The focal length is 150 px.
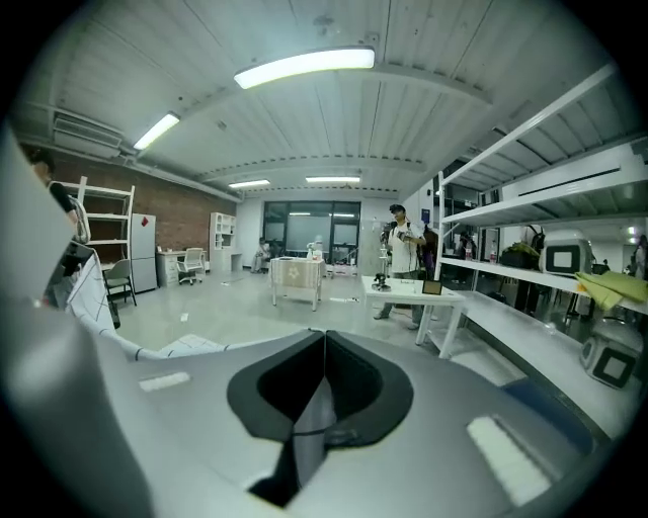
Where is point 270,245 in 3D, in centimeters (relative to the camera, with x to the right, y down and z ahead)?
(-196.5, -33.8, 501.4)

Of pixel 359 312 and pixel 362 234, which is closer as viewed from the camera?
pixel 359 312

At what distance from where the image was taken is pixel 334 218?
4.731 meters

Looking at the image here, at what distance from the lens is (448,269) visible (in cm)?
397.5

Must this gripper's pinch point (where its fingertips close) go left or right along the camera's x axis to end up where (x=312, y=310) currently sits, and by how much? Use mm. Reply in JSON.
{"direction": "left", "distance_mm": 252}

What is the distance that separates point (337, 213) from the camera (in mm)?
4706

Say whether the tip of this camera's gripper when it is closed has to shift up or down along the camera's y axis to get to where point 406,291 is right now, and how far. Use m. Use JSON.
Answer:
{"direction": "down", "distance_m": 0.222}

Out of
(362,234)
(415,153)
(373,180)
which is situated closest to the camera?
(415,153)

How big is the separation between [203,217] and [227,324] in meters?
3.810

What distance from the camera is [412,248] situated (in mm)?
1863

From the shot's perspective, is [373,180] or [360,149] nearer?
[360,149]

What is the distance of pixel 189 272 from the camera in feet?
9.549

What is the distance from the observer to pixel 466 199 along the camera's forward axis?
413.0 cm

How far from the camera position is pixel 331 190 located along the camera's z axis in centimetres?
459.1

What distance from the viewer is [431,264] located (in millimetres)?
3952

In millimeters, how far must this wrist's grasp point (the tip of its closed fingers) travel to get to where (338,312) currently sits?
2413

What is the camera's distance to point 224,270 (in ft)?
13.462

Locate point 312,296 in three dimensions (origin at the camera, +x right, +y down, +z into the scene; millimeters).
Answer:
(-317, 828, 2948)

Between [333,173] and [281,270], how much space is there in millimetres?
2714

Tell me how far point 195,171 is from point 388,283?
504.8 centimetres

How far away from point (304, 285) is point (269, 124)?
255.9 cm

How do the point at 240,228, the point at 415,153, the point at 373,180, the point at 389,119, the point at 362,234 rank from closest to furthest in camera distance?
the point at 389,119 → the point at 415,153 → the point at 373,180 → the point at 362,234 → the point at 240,228

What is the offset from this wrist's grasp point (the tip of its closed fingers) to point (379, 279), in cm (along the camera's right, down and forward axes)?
(39.3, 13.4, 101.3)

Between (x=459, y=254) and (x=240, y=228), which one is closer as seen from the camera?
(x=459, y=254)

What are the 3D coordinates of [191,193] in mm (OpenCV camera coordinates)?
(-3802, -1716, 3232)

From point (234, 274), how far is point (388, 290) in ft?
14.586

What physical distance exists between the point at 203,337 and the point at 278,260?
1.470 meters
